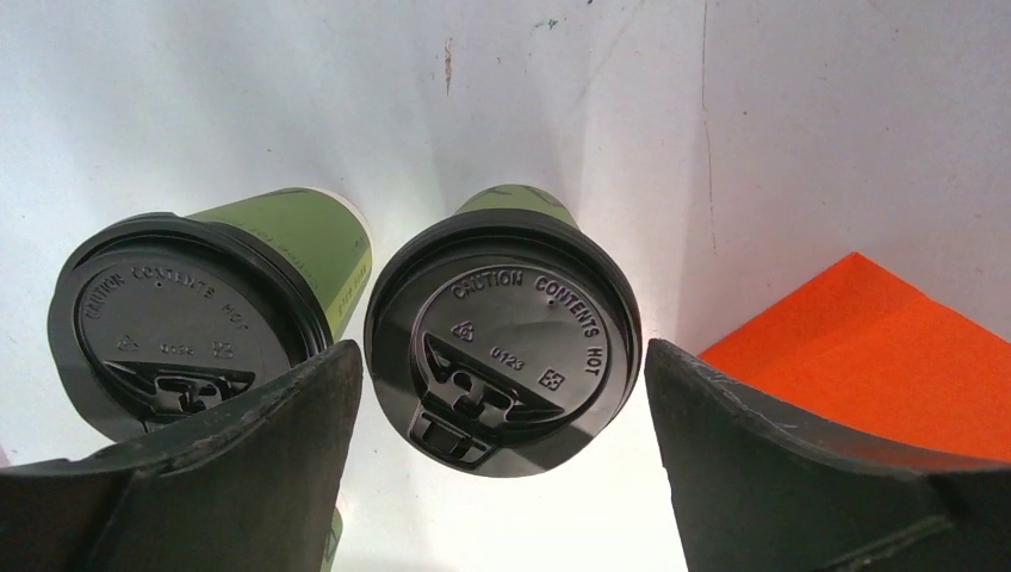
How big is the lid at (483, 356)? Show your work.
True span ≈ 8.2 cm
Edges: (405, 435), (595, 246)
Apparent span = √((595 − 405)² + (435 − 246)²) = 268 px
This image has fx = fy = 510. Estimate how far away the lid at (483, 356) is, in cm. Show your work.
Depth = focal length × true span / apparent span = 510 × 8.2 / 268 = 15.6 cm
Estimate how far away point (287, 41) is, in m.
0.228
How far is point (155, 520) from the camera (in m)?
0.062
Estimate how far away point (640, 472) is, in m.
0.321
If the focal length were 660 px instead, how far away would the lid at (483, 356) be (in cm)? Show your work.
Depth = focal length × true span / apparent span = 660 × 8.2 / 268 = 20.2 cm
